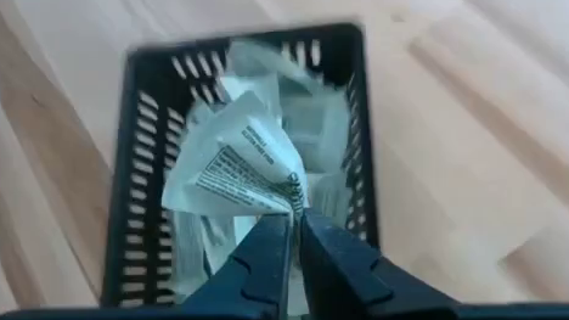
Let me check the distance from point (18, 281) to point (55, 145). I need it in millimetres.
Answer: 83 millimeters
Which is further into the scene, point (16, 157) or point (468, 60)?
Answer: point (16, 157)
Taking depth into account, what's the distance between point (78, 172) and point (16, 157), in millimetres?
Answer: 49 millimeters
Looking at this photo, what's the depth of point (55, 145), in millimetres?
Answer: 240 millimeters
Guess how far point (78, 172) is from the lens. I need it in millimetres.
Answer: 232 millimeters
What's the camera depth reading for point (451, 124), in millimetres?
Answer: 204 millimeters
How far away does point (451, 18) sit from the point where this was shot, in millimetres?
Answer: 218 millimeters
